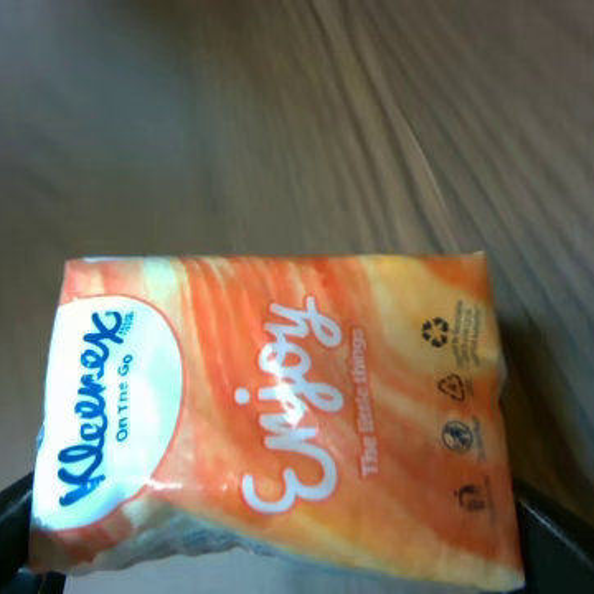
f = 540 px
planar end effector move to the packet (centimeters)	0.1 right; 2.1 up
